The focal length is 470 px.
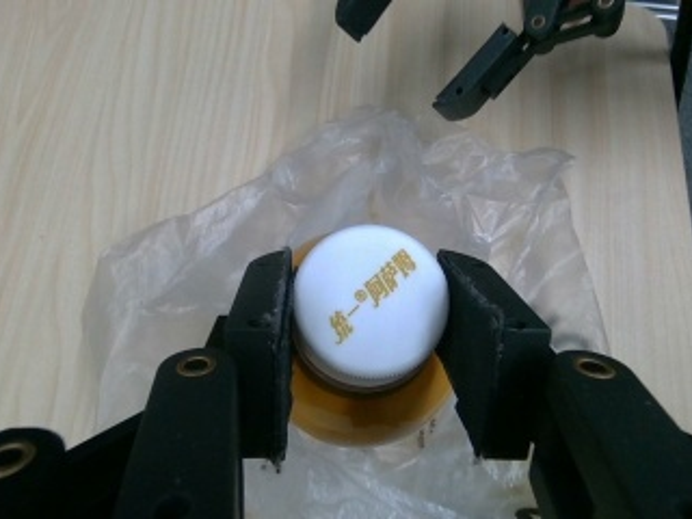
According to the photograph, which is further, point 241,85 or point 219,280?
point 241,85

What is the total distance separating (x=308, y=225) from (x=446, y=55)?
17.2 centimetres

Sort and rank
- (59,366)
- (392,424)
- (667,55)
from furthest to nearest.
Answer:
(667,55)
(59,366)
(392,424)

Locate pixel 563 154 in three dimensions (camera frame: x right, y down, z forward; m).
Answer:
(0.111, -0.054, 0.245)

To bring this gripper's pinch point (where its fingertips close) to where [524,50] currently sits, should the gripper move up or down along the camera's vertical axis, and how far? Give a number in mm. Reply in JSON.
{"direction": "up", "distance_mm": 91}

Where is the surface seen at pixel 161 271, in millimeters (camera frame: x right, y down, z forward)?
(-89, 6, 221)

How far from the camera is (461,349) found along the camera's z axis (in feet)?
0.29

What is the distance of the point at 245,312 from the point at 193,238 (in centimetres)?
16.0

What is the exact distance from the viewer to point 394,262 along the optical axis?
0.297 ft

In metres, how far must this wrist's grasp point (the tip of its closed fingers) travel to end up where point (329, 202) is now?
0.14

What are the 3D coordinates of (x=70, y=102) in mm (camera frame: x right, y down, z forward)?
(-188, -107, 310)

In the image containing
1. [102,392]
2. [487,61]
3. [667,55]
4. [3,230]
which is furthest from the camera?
[667,55]

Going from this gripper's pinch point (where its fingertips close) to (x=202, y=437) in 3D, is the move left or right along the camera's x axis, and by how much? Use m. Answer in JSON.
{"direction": "left", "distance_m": 0.021}

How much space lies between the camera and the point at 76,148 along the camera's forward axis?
0.30m

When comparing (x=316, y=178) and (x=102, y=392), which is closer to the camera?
(x=102, y=392)

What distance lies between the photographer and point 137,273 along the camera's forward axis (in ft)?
0.72

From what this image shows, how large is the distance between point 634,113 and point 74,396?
37.9 cm

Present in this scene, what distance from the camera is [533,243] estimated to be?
23.9 cm

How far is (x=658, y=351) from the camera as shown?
0.859 feet

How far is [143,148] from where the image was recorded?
0.983 feet

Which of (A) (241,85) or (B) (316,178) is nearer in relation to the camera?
(B) (316,178)

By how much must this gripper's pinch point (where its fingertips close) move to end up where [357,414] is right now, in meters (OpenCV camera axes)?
(-0.002, 0.025, -0.017)

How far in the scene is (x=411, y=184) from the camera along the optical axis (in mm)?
256

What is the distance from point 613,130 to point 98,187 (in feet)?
1.08

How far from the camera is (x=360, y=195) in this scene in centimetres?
25.6

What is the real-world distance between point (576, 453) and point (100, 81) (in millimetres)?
356

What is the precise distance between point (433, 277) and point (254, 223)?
15.9 centimetres
